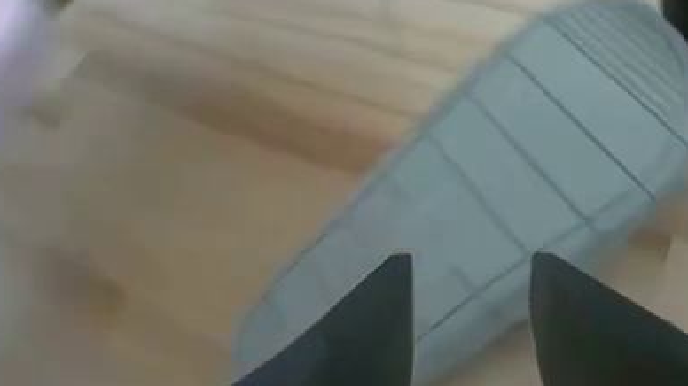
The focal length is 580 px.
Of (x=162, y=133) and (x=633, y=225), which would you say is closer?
(x=633, y=225)

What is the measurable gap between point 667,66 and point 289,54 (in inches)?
9.63

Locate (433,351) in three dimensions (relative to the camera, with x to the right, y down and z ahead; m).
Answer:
(0.036, 0.062, 0.224)

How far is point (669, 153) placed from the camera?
0.208 m

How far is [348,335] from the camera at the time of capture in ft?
0.237

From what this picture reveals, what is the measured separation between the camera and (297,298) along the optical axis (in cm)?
26.4

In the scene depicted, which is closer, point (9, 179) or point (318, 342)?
point (318, 342)

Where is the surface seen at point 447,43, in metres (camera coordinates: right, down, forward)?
(0.067, -0.095, 0.356)

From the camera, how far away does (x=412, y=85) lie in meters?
0.349

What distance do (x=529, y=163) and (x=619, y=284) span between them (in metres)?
0.084

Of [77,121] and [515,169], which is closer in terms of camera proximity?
[515,169]

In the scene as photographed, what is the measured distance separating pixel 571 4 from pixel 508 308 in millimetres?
143

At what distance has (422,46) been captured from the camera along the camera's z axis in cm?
36.2

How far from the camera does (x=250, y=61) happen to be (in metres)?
0.401

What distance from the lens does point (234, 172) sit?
0.361m

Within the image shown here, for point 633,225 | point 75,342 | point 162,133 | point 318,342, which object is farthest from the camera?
point 162,133

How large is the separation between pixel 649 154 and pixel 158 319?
0.263 meters

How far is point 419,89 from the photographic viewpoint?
34.7 centimetres

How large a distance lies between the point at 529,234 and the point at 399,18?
8.30 inches

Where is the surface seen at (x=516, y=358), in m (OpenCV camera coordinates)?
(0.080, 0.077, 0.259)

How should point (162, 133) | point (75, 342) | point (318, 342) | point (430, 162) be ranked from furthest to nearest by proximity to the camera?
point (162, 133) > point (75, 342) > point (430, 162) > point (318, 342)

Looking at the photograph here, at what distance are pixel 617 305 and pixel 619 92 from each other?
0.574ft

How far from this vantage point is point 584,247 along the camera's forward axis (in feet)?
0.690
